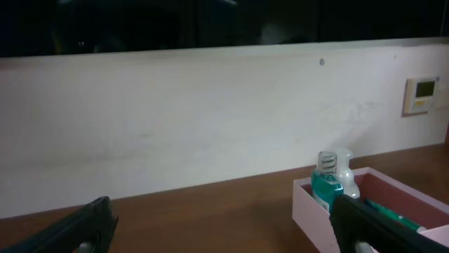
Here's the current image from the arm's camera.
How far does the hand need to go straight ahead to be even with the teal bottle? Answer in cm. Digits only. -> 23.6
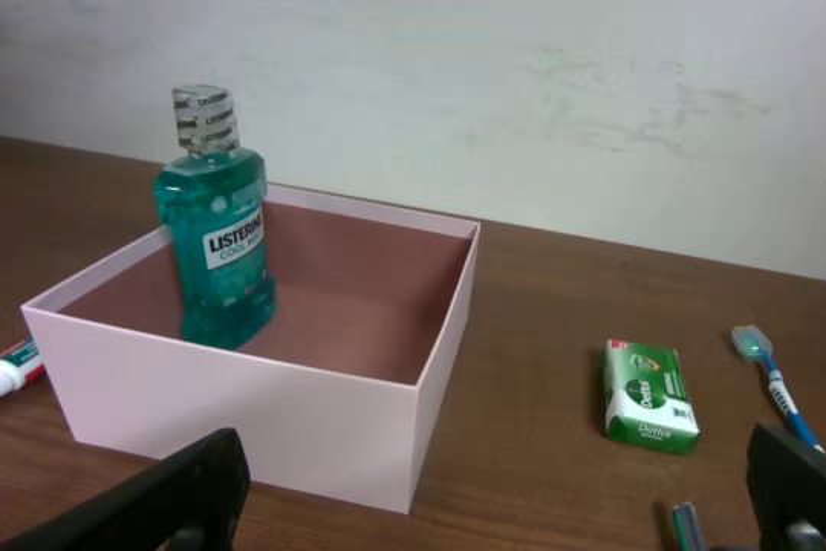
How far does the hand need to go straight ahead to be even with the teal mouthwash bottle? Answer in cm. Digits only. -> 21.3
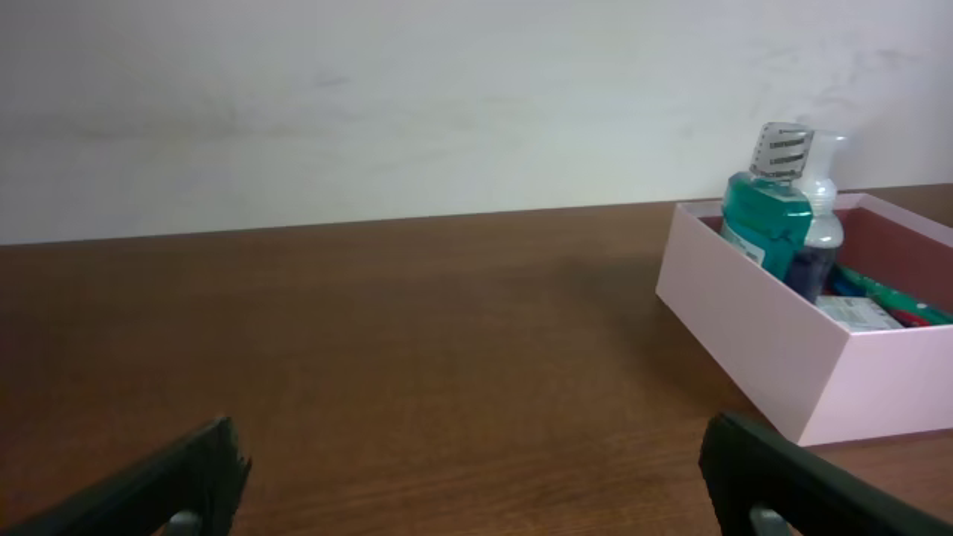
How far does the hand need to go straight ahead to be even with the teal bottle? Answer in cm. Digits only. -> 24.6
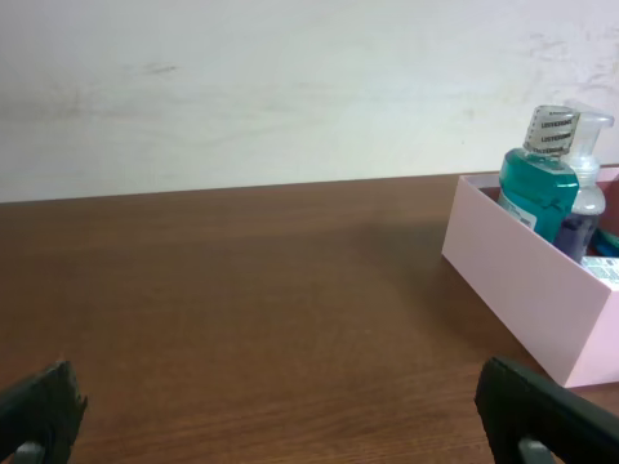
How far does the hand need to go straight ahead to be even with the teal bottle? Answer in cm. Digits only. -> 24.4
